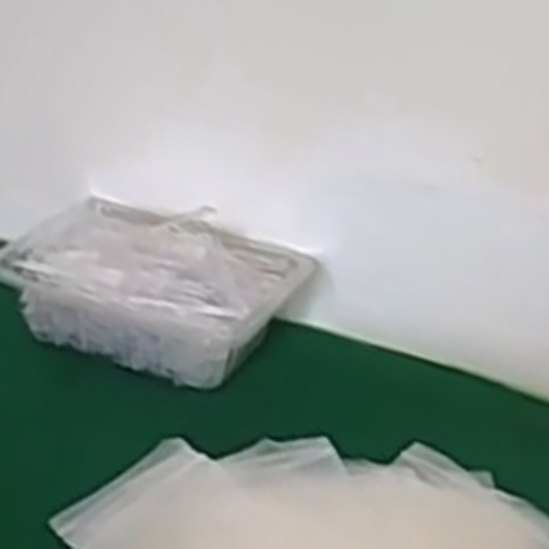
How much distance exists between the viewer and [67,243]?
2.605 ft

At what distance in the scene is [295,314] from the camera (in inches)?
32.10

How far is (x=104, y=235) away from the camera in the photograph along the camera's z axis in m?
0.800

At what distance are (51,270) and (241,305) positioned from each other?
0.120 metres

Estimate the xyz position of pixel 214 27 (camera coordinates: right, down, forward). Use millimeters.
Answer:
(-43, -179, 905)

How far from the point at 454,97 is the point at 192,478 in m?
0.393

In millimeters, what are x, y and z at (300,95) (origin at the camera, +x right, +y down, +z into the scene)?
(19, -129, 909)

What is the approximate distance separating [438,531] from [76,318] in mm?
268

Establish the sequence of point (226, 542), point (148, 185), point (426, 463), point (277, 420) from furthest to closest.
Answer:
point (148, 185)
point (277, 420)
point (426, 463)
point (226, 542)

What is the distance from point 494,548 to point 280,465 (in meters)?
0.107

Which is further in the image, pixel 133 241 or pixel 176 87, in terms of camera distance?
pixel 176 87

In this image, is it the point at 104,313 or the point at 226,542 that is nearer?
the point at 226,542

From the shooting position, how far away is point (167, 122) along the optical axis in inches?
35.45

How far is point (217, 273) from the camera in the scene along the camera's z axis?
2.515 ft

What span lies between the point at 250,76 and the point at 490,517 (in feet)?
1.348

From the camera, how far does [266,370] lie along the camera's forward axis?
2.501 feet

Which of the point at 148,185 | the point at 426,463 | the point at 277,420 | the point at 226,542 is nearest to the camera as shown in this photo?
the point at 226,542

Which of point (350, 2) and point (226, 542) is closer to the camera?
point (226, 542)

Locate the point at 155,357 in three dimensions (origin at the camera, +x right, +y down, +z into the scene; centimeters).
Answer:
(-7.0, 4.9, 74.0)

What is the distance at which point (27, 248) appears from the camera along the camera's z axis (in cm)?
78.2

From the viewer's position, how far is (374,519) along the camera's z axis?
603 mm

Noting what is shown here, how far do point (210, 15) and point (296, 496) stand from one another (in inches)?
16.37

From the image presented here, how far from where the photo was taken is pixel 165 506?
608 millimetres
